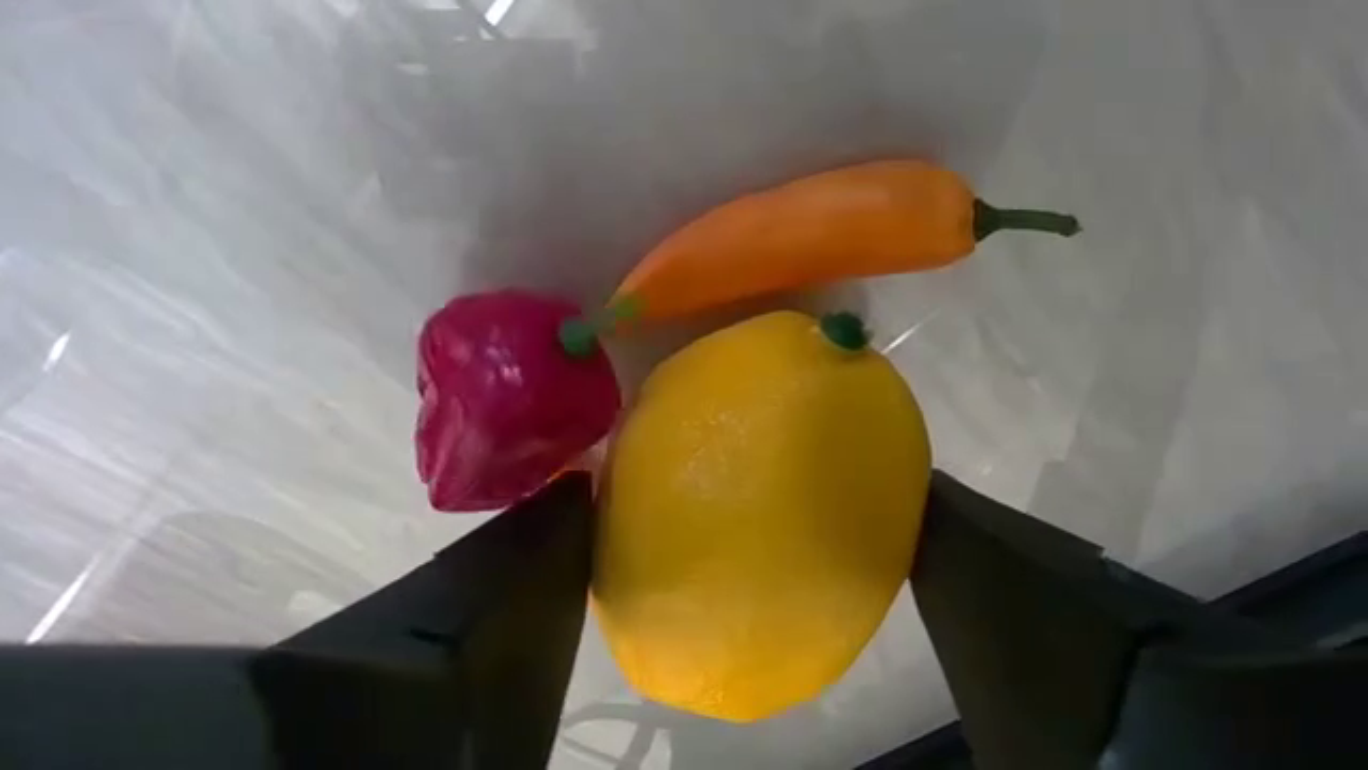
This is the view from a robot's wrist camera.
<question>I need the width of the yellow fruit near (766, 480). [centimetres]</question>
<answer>4.4</answer>
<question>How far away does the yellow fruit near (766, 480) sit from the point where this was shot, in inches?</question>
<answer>3.5</answer>
